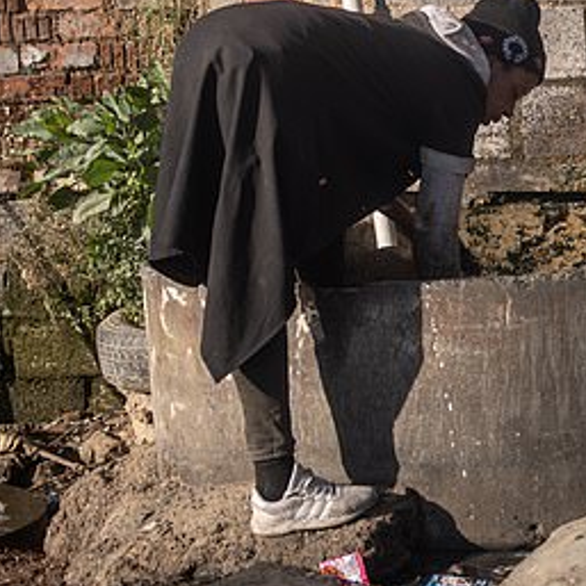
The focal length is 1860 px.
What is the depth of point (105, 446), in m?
6.301
